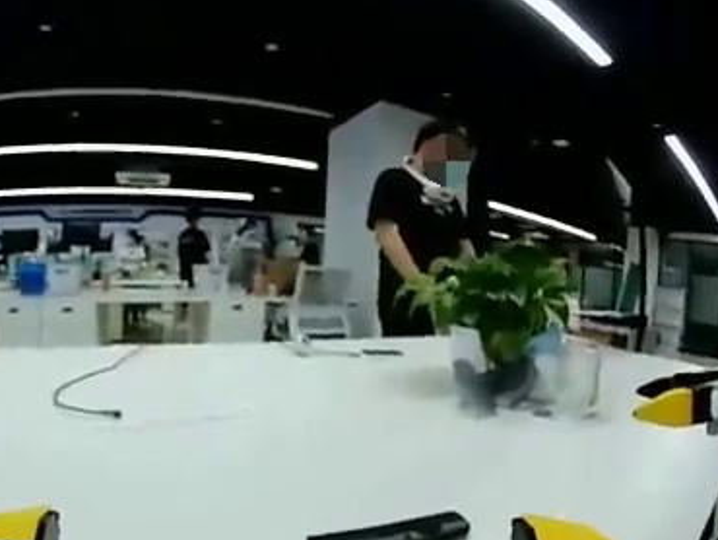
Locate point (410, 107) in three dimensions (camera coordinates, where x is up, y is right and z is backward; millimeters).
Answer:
(1474, 504, -3532)

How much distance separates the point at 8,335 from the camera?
6.015 ft

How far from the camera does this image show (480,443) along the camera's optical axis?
542 mm

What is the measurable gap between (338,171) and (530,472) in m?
3.71

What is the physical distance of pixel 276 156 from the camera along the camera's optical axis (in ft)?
15.73

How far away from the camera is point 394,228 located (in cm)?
175.0

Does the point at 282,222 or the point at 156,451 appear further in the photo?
the point at 282,222

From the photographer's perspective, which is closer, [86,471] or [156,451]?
[86,471]

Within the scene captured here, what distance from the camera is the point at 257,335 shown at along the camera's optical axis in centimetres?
276.5

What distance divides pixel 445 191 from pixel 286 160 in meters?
3.42

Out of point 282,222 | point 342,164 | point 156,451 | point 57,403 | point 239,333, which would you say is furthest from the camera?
point 282,222

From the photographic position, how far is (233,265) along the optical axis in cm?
325.9

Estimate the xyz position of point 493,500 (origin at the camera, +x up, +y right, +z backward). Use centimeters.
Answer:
(-24.3, 15.8, -38.4)

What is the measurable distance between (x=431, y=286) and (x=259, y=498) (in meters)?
0.60

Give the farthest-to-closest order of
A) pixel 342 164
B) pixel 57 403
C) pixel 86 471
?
pixel 342 164
pixel 57 403
pixel 86 471

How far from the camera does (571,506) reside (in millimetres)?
361

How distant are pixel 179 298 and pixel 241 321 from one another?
0.52m

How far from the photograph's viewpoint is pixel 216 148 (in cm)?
446.8

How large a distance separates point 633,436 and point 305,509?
0.57 m

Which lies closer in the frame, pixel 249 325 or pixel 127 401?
pixel 127 401

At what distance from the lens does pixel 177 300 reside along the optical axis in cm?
277.6

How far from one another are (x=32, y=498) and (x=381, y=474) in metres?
0.39

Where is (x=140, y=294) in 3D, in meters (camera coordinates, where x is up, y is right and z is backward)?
(-0.150, -1.557, -2.650)
